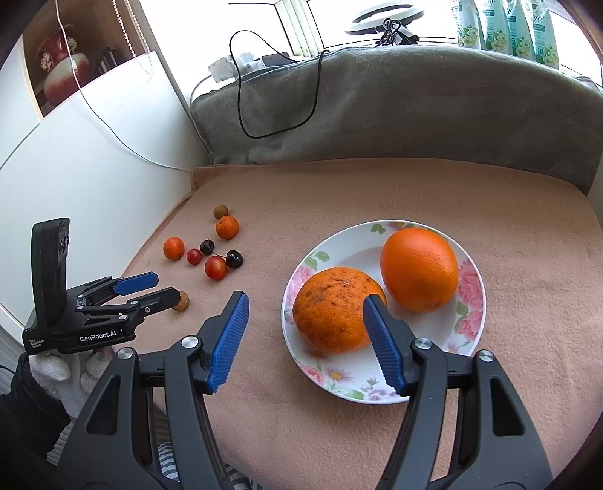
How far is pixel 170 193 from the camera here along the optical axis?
0.478 metres

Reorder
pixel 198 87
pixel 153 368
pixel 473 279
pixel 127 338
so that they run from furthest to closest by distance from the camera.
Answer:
pixel 198 87, pixel 473 279, pixel 127 338, pixel 153 368

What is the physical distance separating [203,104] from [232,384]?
52.3 centimetres

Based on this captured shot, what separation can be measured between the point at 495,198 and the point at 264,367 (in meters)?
0.346

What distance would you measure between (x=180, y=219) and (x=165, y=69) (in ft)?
1.237

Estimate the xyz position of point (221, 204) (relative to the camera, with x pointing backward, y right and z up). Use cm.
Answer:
(-44.0, -16.3, 6.5)

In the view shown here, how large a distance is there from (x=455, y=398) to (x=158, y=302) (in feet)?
0.864

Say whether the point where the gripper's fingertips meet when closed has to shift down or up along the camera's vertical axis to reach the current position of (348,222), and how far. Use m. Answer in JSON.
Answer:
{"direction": "up", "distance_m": 0.057}

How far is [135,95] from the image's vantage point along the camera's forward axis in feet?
1.091

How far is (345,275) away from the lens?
0.568 feet

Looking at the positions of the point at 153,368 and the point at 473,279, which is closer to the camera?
the point at 153,368

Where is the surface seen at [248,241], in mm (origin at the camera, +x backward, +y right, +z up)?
(-336, -80, -5)

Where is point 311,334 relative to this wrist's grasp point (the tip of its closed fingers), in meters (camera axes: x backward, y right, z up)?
(-0.022, 0.005, -0.031)

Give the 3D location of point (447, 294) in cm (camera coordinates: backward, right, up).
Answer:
(-14.7, 10.8, -4.2)

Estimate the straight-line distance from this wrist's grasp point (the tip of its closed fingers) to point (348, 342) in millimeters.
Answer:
46

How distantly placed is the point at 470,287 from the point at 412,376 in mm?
144

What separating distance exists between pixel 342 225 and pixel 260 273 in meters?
0.120

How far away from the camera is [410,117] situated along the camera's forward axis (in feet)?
0.877

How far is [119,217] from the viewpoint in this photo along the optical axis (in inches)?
14.67

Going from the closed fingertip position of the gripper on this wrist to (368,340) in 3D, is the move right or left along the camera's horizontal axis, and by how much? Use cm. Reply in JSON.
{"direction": "right", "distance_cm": 4.5}

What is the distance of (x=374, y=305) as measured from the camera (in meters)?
0.103

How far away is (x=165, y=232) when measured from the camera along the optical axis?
1.468 feet

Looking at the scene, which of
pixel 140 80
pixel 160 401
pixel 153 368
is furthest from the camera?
pixel 140 80

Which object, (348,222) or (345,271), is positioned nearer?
(345,271)

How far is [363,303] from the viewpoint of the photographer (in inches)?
4.51

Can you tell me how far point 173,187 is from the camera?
1.583 ft

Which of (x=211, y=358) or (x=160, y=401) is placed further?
(x=160, y=401)
